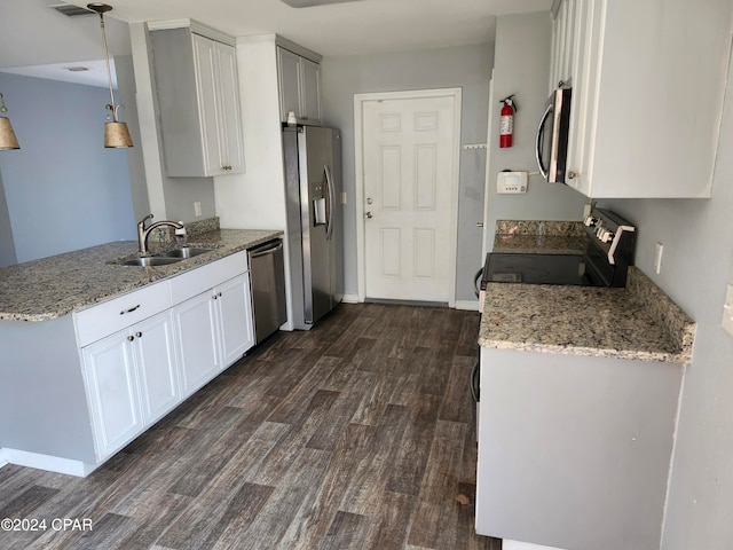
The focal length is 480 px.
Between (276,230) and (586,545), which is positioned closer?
(586,545)

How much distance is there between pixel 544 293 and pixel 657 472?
0.79 meters

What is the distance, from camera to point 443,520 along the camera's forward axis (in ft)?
6.57

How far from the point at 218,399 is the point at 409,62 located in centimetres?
328

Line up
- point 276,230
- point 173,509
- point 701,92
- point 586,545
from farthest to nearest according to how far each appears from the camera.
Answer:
point 276,230 > point 173,509 > point 586,545 > point 701,92

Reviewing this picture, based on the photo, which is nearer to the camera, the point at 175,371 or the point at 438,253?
the point at 175,371

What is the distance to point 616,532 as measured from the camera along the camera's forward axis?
1672 mm

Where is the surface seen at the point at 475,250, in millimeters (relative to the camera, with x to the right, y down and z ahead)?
(1026, -231, 4512)

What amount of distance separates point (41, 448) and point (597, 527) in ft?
8.17

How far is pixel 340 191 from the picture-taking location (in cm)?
468

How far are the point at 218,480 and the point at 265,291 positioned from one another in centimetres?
173

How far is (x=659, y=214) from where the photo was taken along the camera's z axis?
71.3 inches

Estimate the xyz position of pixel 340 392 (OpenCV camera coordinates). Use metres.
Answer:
(-0.17, 0.76, 3.13)

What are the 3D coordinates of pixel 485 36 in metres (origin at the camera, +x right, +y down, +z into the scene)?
(0.94, -1.90, 3.83)

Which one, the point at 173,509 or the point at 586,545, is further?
the point at 173,509

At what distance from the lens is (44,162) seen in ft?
18.6

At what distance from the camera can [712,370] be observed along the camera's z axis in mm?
1308

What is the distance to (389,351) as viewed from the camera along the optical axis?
149 inches

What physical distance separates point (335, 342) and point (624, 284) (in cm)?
237

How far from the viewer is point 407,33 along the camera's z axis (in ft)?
12.2

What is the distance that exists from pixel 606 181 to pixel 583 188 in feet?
0.41

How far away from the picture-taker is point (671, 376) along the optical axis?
1.52 meters

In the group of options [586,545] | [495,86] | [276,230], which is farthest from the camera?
[276,230]
